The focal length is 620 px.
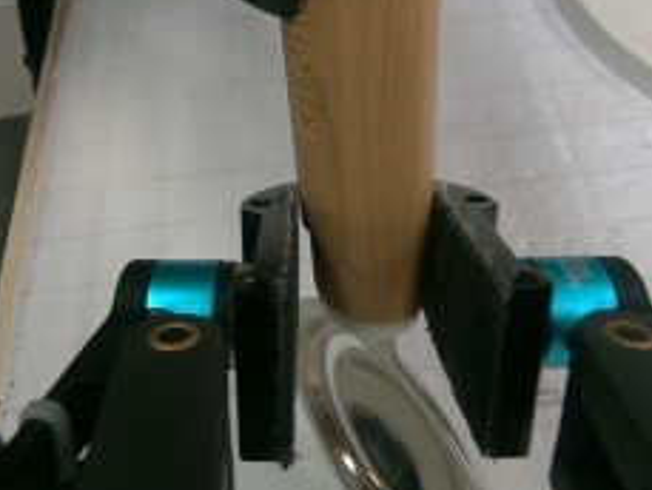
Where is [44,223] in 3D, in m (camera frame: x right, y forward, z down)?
(-0.101, 0.216, -0.008)

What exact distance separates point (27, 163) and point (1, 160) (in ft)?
0.358

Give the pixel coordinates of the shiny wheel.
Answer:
(394, 440)

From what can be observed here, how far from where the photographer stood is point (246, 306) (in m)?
0.075

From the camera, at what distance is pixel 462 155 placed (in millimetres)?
214

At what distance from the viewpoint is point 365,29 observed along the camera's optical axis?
72 mm

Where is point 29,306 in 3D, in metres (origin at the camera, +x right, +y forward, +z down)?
(-0.098, 0.200, 0.020)

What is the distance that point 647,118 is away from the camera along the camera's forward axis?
215 millimetres

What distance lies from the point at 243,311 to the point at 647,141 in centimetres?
18.4

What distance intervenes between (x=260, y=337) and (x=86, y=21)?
0.800 feet

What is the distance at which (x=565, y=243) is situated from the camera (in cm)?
19.4

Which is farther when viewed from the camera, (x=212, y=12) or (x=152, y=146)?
(x=212, y=12)

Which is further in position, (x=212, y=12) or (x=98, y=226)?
(x=212, y=12)

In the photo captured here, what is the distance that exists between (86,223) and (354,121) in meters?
0.159

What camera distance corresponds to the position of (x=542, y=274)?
76 mm

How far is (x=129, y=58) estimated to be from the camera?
0.829ft

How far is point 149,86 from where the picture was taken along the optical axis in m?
0.244

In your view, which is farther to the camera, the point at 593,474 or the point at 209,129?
the point at 209,129
